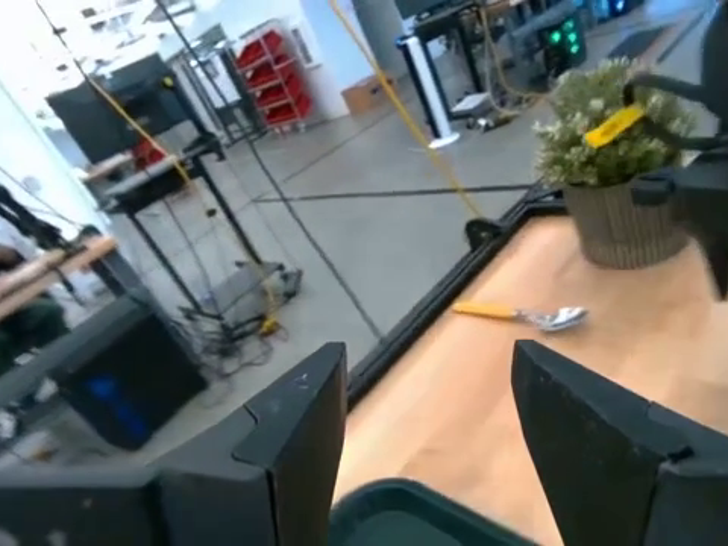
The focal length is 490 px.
* **point 43,169 distance to camera:** 424cm
* **estimated 3D distance, point 11,367 to point 43,169:** 215cm
* **how much farther point 531,178 is than point 11,367:** 70cm
* **point 475,52 rearward offset from point 199,401:** 260cm
